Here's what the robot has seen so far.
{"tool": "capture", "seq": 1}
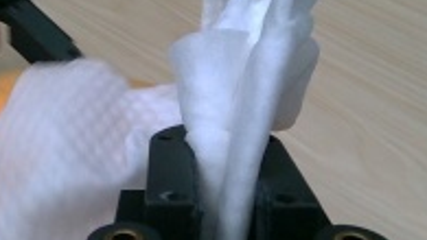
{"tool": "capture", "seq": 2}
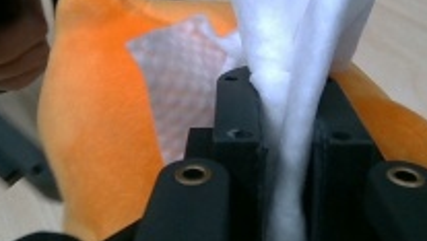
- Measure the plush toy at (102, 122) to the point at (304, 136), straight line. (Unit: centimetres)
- Roughly 5.0 centimeters in a straight line.
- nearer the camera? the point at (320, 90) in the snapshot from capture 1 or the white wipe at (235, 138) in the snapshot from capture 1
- It's the white wipe at (235, 138) in the snapshot from capture 1.
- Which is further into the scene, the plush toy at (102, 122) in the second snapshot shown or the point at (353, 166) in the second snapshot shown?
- The plush toy at (102, 122) in the second snapshot shown lies farther out.
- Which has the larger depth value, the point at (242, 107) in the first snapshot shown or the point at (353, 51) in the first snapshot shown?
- The point at (353, 51) in the first snapshot shown lies farther out.
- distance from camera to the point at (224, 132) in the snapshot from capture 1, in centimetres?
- Looks like 9.2 centimeters.
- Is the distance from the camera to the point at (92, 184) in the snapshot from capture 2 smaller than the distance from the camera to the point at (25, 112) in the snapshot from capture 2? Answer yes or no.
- yes
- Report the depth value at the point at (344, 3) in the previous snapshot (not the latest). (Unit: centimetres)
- About 33.8 centimeters.
